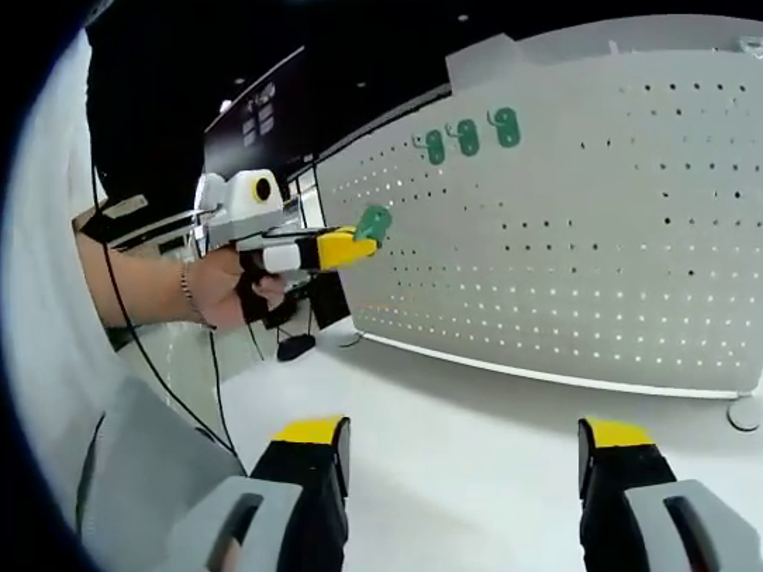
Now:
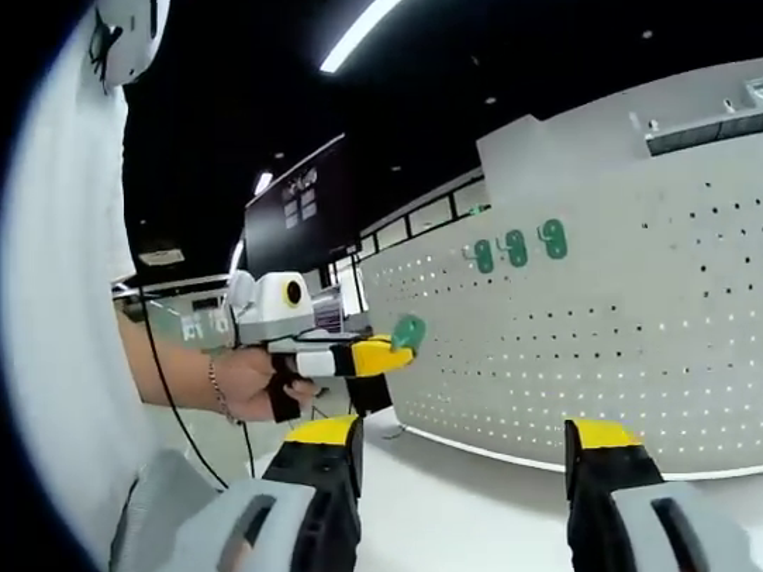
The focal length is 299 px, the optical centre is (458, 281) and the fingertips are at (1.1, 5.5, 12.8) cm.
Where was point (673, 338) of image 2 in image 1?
[630, 237]
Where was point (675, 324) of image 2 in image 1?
[631, 224]
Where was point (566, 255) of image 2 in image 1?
[518, 143]
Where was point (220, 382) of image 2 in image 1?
[191, 289]
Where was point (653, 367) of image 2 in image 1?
[608, 263]
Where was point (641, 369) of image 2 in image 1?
[595, 265]
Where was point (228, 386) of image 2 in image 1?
[199, 292]
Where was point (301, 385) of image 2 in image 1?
[269, 281]
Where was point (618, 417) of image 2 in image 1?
[572, 316]
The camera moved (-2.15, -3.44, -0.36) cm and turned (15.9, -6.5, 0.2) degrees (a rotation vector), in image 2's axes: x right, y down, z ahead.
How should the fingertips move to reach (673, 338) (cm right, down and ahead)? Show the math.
In image 1: (630, 237)
Lens distortion: too large to triangulate
Depth by eye ≈ 24.3 cm
Right of the camera ≈ 21.9 cm
Down from the camera ≈ 5.8 cm
From the fingertips = (right, down, depth) − fingertips = (21.9, 5.8, 24.3) − (1.1, 5.5, 12.8) = (20.8, 0.3, 11.5) cm
Would closing now pinch that exact spot? no
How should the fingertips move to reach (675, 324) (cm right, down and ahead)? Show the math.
In image 1: (631, 224)
Lens distortion: too large to triangulate
Depth by eye ≈ 24.1 cm
Right of the camera ≈ 21.8 cm
Down from the camera ≈ 4.3 cm
From the fingertips = (right, down, depth) − fingertips = (21.8, 4.3, 24.1) − (1.1, 5.5, 12.8) = (20.7, -1.2, 11.3) cm
Would closing now pinch that exact spot? no
